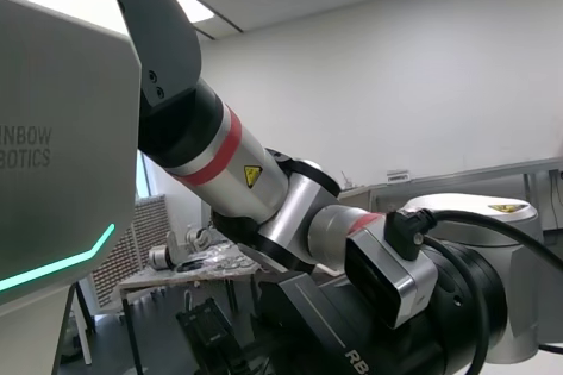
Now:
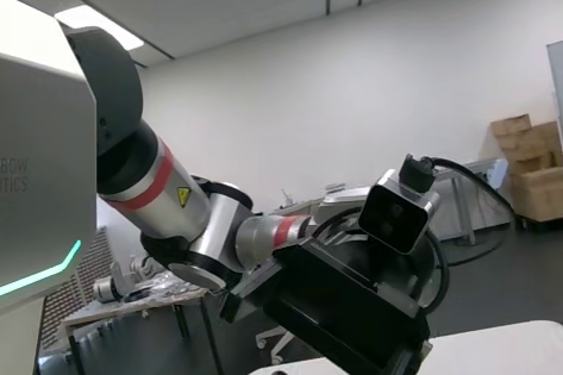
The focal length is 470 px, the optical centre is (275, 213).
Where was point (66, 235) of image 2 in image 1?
[99, 217]
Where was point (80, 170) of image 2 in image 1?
[118, 144]
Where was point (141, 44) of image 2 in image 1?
[211, 16]
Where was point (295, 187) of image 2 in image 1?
[356, 171]
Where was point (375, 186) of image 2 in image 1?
moved
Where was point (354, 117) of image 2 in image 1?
[423, 101]
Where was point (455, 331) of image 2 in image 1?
hidden
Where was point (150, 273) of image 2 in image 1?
[204, 244]
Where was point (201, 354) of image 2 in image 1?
[248, 329]
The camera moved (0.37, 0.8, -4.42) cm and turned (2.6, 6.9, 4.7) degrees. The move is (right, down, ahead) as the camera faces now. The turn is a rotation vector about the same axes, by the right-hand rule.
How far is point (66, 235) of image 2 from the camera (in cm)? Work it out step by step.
Same point in image 1: (99, 217)
Lens distortion: small
With the camera's turn undone = (99, 217) rotated by (-2.6, -6.9, -4.7) degrees = (33, 257)
Parallax in x = 33 − 66 = -33 px
Pixels from centre = 33 − 275 = -242 px
Depth = (focal length × move right − pixels from centre × move ahead) ÷ parallax = (470 × 0.37 − (-242) × (-4.42)) ÷ (-33) = (173.9 − 1069.64) ÷ (-33) = -895.74 ÷ (-33) = 27.1 cm
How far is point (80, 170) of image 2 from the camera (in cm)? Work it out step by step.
Same point in image 1: (118, 144)
Lens distortion: small
With the camera's turn undone = (118, 144) rotated by (-2.6, -6.9, -4.7) degrees = (49, 179)
Parallax in x = 49 − 80 = -31 px
Pixels from centre = 49 − 275 = -226 px
Depth = (focal length × move right − pixels from centre × move ahead) ÷ parallax = (470 × 0.37 − (-226) × (-4.42)) ÷ (-31) = (173.9 − 998.92) ÷ (-31) = -825.02 ÷ (-31) = 26.6 cm
